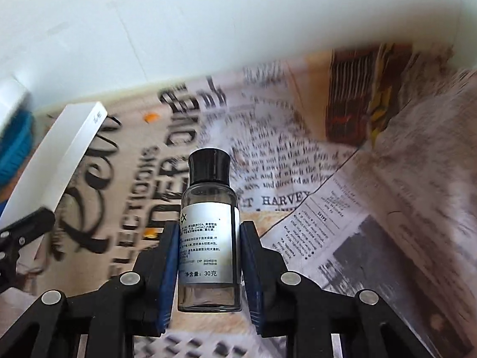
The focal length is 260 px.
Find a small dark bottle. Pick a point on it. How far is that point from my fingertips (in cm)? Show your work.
Where the fingertips would meet: pixel (208, 236), depth ≈ 12.9 cm
Small dark bottle: pixel (209, 270), depth ≈ 9.6 cm
Ahead = object depth − fingertip depth = 9.6 − 12.9 = -3.3 cm
Right of the fingertips ≈ 0.0 cm
Down from the fingertips ≈ 0.5 cm
Total distance = √(ahead² + right² + down²) = √((-3.3)² + 0.0² + 0.5²) = 3.3 cm
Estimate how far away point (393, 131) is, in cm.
20.4
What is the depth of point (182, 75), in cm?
32.4
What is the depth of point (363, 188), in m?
0.214
